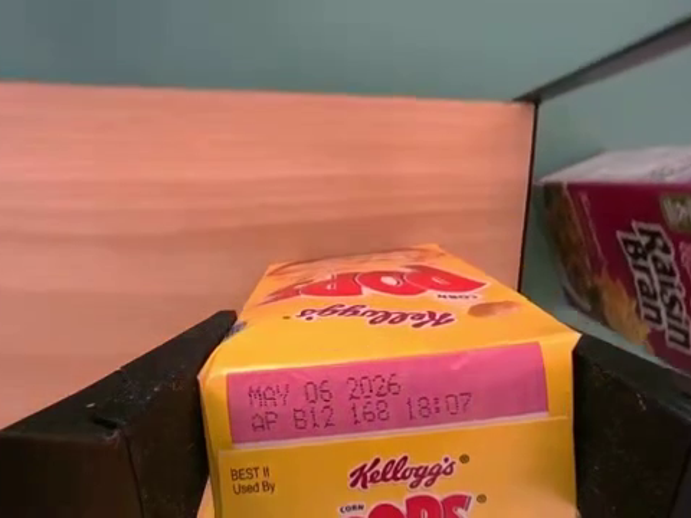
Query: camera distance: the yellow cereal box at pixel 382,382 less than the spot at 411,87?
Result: Yep
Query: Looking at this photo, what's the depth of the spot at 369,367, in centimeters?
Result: 8.7
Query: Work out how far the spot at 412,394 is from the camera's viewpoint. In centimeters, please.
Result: 8.9
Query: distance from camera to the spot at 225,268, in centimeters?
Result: 20.3
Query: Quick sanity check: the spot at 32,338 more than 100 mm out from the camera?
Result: Yep
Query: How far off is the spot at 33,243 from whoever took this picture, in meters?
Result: 0.201
